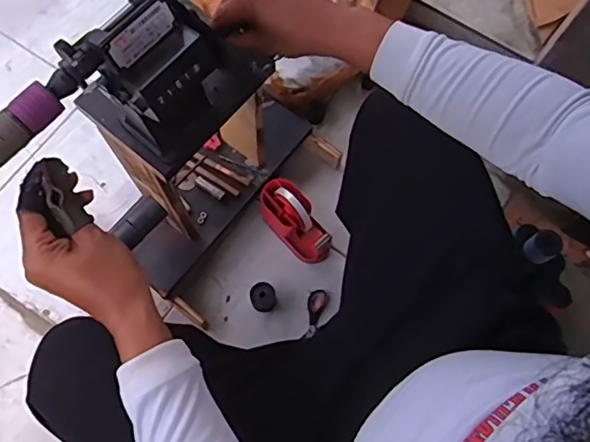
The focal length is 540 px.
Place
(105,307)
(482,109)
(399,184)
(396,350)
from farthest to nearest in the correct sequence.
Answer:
(399,184) → (396,350) → (482,109) → (105,307)

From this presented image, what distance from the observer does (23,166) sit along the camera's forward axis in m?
1.042

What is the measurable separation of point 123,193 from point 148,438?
25.25 inches

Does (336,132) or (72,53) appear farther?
(336,132)

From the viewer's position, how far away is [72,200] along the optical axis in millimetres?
492

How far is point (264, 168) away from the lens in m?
0.963

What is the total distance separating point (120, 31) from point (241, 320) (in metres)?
0.596

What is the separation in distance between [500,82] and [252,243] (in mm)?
579

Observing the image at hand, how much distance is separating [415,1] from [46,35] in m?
0.767

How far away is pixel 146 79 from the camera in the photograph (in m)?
0.491

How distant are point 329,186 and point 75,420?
587 mm

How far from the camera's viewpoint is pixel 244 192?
0.959 metres

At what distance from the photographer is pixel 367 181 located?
0.747 metres

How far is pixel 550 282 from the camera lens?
86.9 centimetres

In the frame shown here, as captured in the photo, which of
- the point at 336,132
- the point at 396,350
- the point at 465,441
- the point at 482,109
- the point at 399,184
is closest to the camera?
the point at 465,441

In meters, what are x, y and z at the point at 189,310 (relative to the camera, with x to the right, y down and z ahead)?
(-0.178, 0.150, 0.914)

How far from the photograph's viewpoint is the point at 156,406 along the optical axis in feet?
1.472

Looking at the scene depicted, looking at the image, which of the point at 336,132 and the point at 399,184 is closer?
the point at 399,184

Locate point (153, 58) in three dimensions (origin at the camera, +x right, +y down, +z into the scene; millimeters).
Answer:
(-128, -148, 492)

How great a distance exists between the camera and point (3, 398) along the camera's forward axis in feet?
2.992

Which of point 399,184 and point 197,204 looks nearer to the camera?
point 399,184

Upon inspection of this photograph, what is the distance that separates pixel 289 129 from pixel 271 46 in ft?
1.370

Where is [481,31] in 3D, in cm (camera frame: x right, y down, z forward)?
(37.7, -38.2, 109.3)
